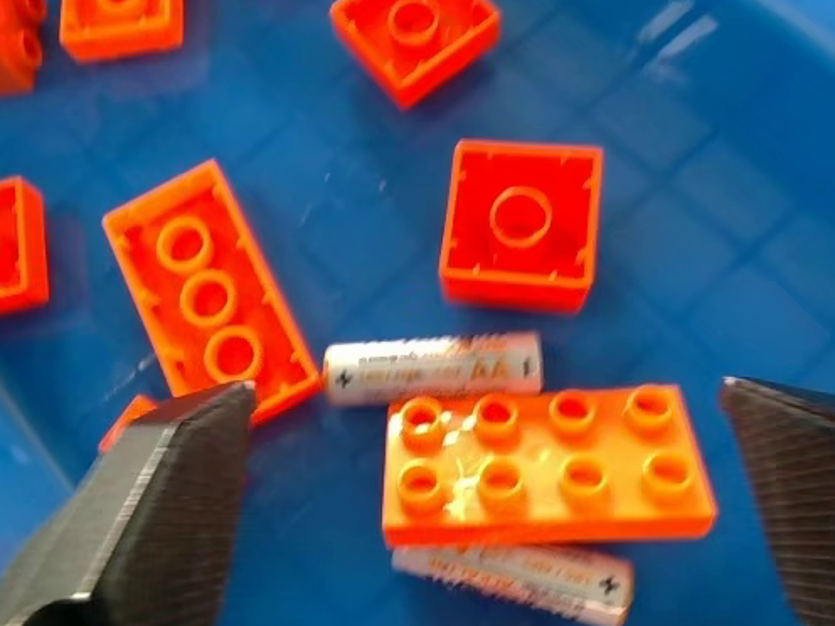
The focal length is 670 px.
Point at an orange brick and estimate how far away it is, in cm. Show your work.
Location: (549, 465)
Endpoints: (385, 475), (701, 459)
Apparent size = √((701 - 385)² + (475 - 459)²) = 316 px
Physical size ≈ 5.8 cm
Distance from the camera = focal length × physical size / apparent size = 670 × 5.8 / 316 = 12.3 cm
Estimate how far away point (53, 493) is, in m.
0.150
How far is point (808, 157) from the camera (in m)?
0.151
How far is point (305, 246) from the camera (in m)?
0.162
